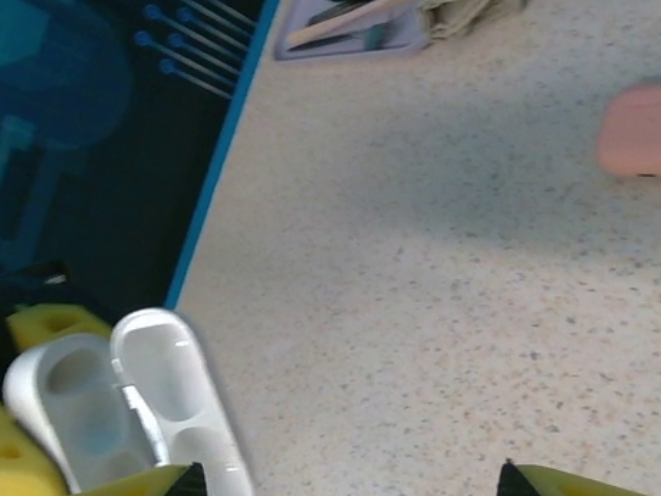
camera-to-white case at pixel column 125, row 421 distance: 0.135m
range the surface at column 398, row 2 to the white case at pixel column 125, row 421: 0.449m
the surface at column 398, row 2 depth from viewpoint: 0.491m
